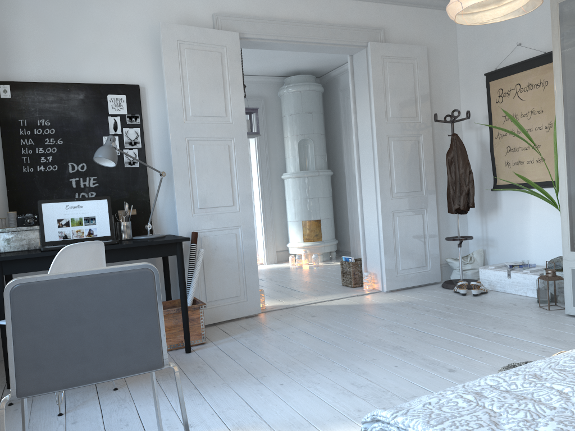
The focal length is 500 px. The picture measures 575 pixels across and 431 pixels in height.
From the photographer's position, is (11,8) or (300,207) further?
(300,207)

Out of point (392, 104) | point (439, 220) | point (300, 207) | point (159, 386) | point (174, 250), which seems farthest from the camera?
point (300, 207)

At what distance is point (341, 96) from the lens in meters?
7.30

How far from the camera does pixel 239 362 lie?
300cm

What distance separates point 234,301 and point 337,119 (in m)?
4.35

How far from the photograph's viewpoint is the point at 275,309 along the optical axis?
4338 millimetres

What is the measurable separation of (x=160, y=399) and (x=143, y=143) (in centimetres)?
202

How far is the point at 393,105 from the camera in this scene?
471cm

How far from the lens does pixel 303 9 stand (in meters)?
4.40

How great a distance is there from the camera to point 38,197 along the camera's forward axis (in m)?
3.49

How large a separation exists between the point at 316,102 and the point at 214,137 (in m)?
3.61

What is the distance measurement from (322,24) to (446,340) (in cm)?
291

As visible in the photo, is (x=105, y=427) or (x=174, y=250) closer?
(x=105, y=427)

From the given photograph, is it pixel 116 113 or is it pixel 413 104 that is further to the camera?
pixel 413 104

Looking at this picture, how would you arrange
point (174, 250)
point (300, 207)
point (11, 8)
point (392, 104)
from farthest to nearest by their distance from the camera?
point (300, 207)
point (392, 104)
point (11, 8)
point (174, 250)

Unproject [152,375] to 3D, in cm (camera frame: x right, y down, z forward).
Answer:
(-55, 61, 202)

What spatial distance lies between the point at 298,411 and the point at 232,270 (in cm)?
192

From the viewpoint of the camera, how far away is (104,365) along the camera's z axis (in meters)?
1.54

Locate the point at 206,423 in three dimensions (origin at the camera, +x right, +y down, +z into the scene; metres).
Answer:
(-0.35, 0.88, 2.19)

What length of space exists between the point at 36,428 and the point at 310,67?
5.96m

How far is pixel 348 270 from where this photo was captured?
5.16m

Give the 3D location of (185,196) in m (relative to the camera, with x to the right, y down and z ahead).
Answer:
(-0.78, -0.21, 3.82)

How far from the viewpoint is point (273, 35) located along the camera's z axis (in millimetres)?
4242
